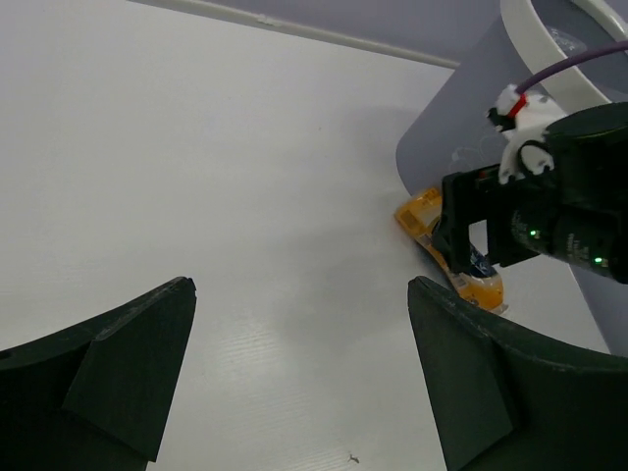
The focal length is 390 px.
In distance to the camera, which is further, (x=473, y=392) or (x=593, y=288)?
(x=593, y=288)

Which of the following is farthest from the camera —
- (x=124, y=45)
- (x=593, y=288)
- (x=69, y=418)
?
(x=593, y=288)

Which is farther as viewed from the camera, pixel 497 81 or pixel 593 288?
pixel 593 288

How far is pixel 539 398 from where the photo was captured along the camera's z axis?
0.06 metres

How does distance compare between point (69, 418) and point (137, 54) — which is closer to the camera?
point (69, 418)

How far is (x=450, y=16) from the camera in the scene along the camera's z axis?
73.4cm

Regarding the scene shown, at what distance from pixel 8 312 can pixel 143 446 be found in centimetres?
31.3

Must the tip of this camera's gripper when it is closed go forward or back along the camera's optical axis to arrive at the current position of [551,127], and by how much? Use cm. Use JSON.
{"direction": "forward", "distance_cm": 11.8}

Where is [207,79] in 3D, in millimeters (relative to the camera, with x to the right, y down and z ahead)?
(-150, -221, 523)

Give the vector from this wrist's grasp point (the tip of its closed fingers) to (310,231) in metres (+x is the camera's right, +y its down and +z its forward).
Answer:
(-0.002, -0.029, 0.345)

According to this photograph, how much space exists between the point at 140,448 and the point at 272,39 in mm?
633

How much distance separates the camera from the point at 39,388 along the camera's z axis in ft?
0.22

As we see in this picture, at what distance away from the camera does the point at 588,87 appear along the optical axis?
1.176 ft

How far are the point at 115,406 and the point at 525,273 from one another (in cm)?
67.9

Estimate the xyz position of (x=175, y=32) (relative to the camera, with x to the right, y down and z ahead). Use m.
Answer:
(-0.199, -0.292, 0.533)

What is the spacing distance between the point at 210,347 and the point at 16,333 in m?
0.17

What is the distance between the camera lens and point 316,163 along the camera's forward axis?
0.54m

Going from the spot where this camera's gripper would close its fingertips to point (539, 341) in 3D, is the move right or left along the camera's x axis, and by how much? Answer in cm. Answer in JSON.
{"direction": "right", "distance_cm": 5.4}

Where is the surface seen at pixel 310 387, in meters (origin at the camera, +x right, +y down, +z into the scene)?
(-0.007, 0.158, 0.414)

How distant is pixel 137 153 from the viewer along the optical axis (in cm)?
43.9

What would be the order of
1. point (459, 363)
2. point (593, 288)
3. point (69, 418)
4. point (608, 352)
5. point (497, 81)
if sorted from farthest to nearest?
1. point (593, 288)
2. point (608, 352)
3. point (497, 81)
4. point (459, 363)
5. point (69, 418)

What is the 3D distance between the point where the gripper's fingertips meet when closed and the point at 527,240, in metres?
0.26

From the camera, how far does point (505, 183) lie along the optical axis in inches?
13.20

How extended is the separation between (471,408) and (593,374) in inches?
1.80

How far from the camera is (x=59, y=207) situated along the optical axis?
38.1 centimetres

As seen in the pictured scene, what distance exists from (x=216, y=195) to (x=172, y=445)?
0.27m

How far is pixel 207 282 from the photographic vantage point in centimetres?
41.4
